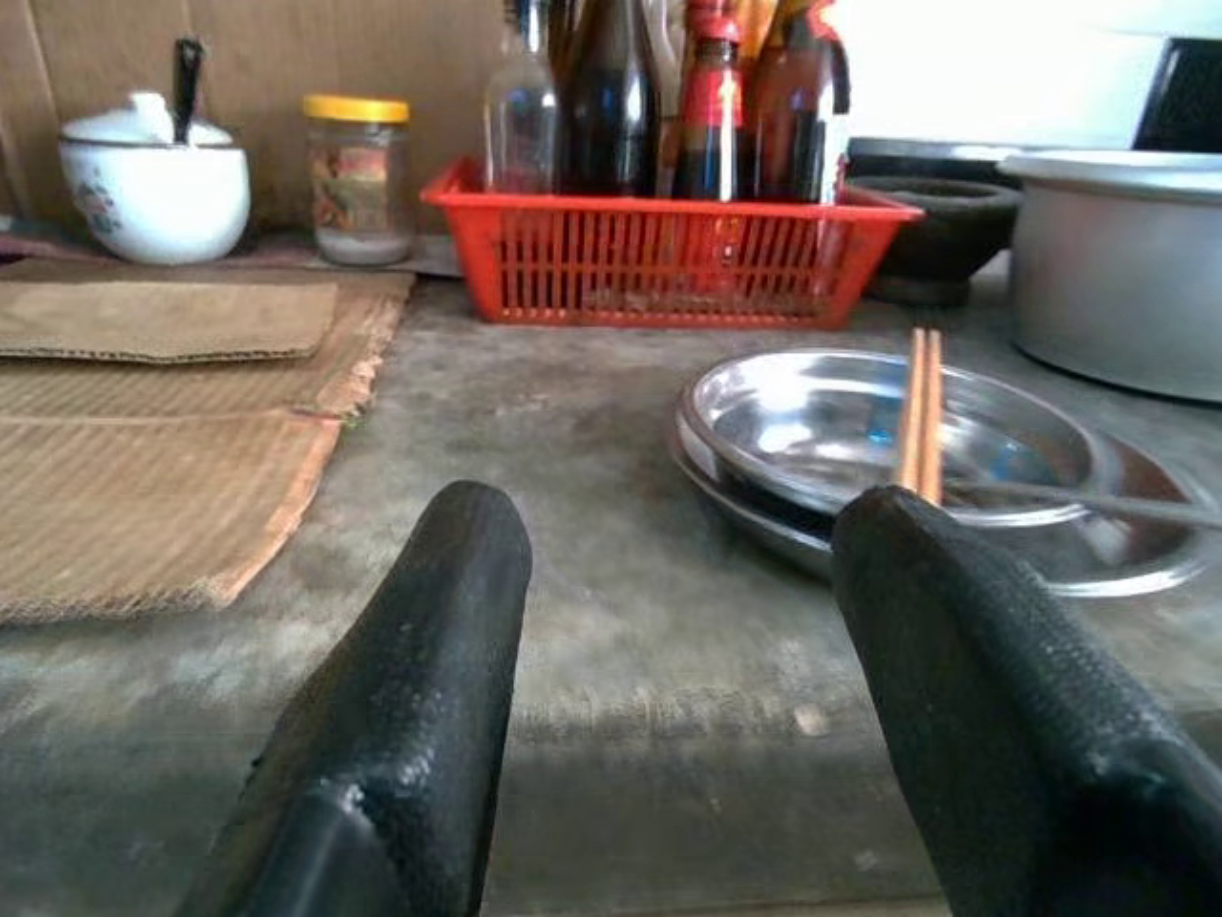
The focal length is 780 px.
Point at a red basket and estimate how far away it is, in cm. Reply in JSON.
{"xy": [548, 258], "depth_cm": 48.9}
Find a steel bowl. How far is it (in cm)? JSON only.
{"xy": [804, 421], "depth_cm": 32.9}
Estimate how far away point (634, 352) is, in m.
0.474
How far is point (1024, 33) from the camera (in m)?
0.681
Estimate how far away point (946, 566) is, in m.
0.078
